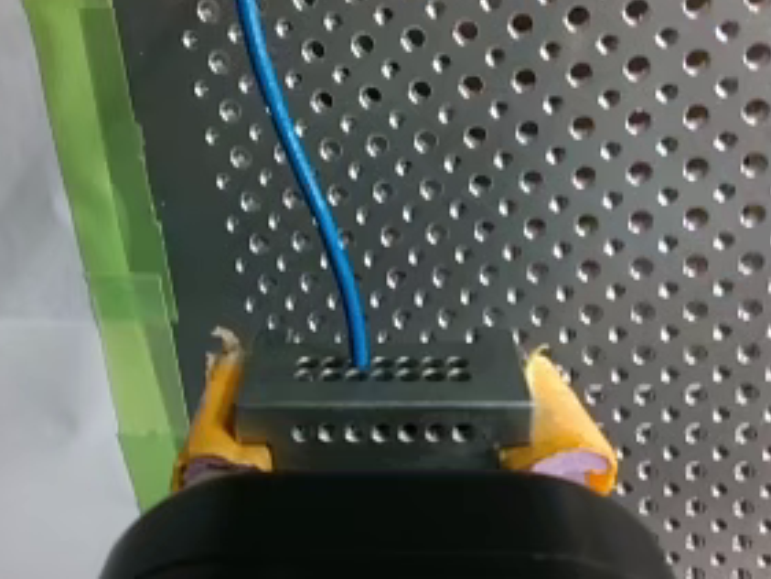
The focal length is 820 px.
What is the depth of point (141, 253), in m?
0.38
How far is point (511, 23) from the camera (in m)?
0.30
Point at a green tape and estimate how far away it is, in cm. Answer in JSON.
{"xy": [97, 204], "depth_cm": 37.5}
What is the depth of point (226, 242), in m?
0.37
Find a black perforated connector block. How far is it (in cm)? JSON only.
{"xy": [418, 412], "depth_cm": 11.7}
